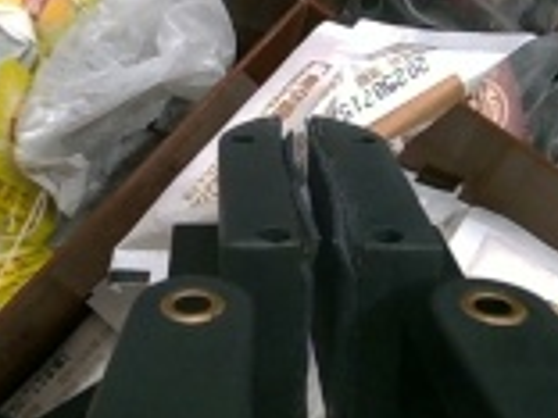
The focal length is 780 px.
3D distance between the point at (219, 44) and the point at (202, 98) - 0.5 inches
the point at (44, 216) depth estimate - 6.0 inches
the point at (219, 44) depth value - 6.1 inches
